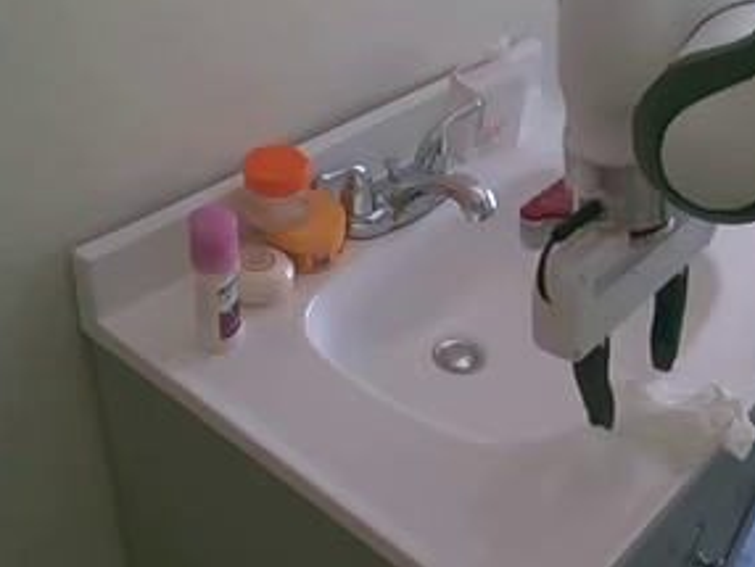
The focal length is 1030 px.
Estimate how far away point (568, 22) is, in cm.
63.4
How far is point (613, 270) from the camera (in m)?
0.718
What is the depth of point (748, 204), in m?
0.561
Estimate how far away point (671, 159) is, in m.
0.559
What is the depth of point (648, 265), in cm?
74.8
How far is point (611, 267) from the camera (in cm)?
71.4
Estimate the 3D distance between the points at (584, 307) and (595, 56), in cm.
16.5
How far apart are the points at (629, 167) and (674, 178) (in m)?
0.111
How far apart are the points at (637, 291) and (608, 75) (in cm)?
17.3
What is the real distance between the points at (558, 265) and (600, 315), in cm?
5.8
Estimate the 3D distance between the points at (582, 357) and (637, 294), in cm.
6.2
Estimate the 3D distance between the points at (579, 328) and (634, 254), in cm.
7.5
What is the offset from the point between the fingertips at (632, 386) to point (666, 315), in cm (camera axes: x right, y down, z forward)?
2.6, -5.7, -1.0
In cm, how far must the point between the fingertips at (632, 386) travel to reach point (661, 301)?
7.2
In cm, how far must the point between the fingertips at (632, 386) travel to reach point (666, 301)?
7.4
